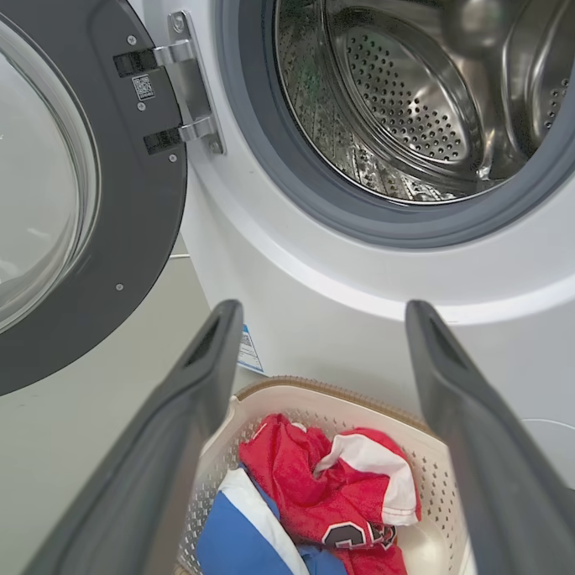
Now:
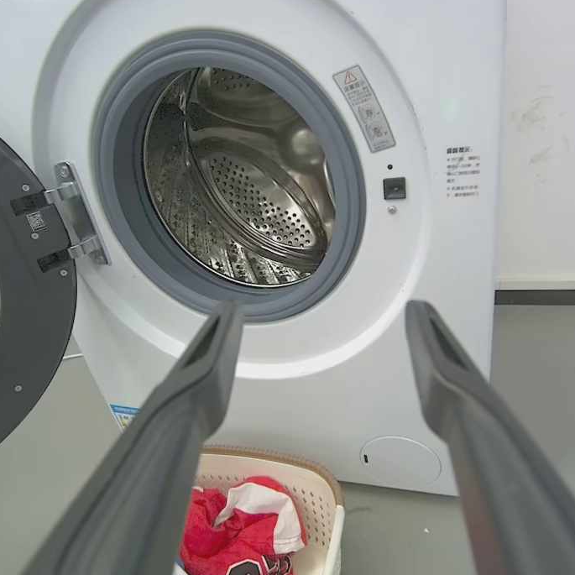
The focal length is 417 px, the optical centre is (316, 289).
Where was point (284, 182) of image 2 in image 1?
[440, 72]
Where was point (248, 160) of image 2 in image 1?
[398, 39]
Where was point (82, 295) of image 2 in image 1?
[192, 187]
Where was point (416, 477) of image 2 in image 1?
[570, 471]
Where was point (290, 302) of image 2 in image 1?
[453, 227]
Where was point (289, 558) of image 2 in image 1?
[395, 528]
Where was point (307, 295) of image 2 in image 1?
[483, 219]
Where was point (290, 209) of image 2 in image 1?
[441, 109]
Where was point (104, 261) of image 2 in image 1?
[219, 149]
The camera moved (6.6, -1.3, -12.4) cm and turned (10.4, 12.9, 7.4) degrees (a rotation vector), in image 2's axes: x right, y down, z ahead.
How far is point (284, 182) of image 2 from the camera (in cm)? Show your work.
In image 1: (440, 72)
Lens distortion: small
Without the rotation = (440, 72) rotated by (-10.4, -12.9, -7.4) degrees = (316, 159)
Shift in x = 316 − 284 = 32 px
Pixels from centre = 316 − 316 = 0 px
Depth = (focal length × move right − pixels from centre × move ahead) ÷ shift = (417 × 6.6 − 0 × (-12.4)) ÷ 32 = (2752.2 − 0) ÷ 32 = 2752.2 ÷ 32 = 86.0 cm
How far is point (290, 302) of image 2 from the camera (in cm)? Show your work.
In image 1: (453, 227)
Lens distortion: small
Without the rotation = (453, 227) rotated by (-10.4, -12.9, -7.4) degrees = (350, 294)
Shift in x = 350 − 290 = 60 px
Pixels from centre = 350 − 316 = 34 px
Depth = (focal length × move right − pixels from centre × move ahead) ÷ shift = (417 × 6.6 − 34 × (-12.4)) ÷ 60 = (2752.2 − (-421.6)) ÷ 60 = 3173.8 ÷ 60 = 52.9 cm
